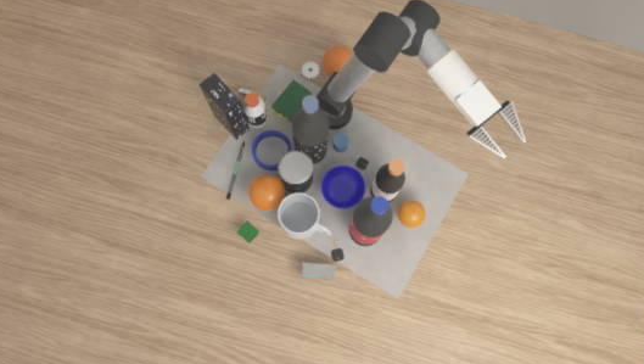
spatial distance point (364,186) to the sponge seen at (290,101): 0.9 feet
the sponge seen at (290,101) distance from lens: 4.4 feet
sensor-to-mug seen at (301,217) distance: 4.3 feet
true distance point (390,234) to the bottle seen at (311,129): 1.1 feet
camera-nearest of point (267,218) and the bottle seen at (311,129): the bottle seen at (311,129)
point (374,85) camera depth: 4.6 feet
